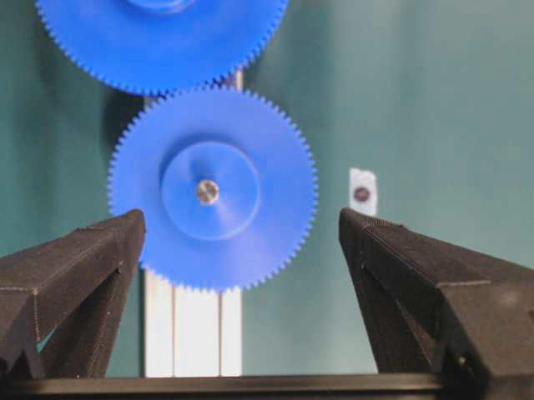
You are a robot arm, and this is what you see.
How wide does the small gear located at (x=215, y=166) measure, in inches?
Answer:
4.9 inches
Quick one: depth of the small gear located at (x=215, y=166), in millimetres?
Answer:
305 millimetres
